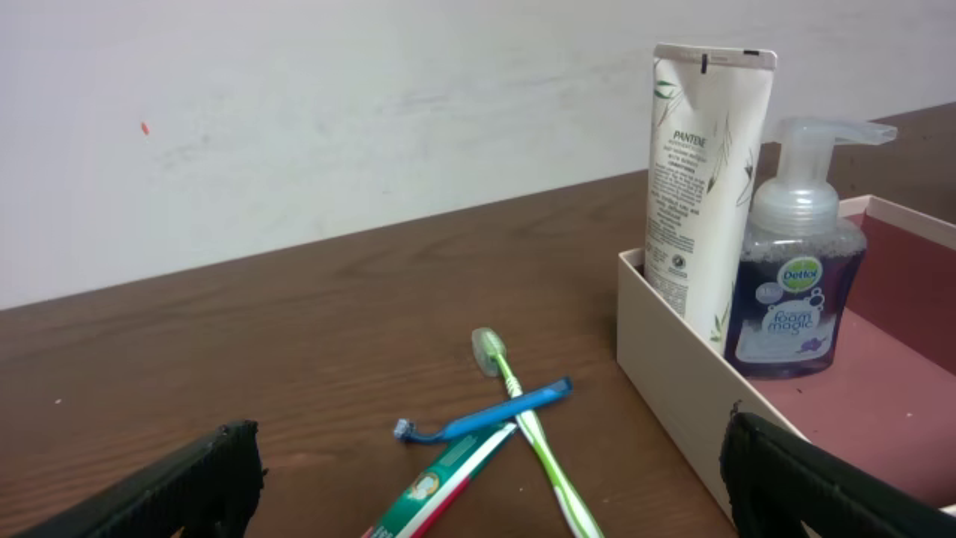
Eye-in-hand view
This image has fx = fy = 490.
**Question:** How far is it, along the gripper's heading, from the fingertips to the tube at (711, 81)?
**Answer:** around 16.9 cm

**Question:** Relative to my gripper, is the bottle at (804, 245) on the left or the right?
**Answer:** right

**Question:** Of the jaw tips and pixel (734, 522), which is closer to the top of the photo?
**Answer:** the jaw tips

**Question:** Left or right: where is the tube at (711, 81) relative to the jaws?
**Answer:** right

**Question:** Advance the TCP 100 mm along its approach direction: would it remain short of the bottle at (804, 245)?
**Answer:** yes

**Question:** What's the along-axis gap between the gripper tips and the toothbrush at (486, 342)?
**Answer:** around 23.7 cm

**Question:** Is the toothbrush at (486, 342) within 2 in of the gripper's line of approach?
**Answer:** no

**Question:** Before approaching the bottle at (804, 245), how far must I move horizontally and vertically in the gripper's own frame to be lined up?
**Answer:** right by 18.3 cm and down by 3.5 cm

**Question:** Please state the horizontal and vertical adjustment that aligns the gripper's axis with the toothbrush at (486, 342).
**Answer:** right by 0.3 cm and down by 14.0 cm

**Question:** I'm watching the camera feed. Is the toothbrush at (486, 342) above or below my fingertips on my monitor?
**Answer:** above

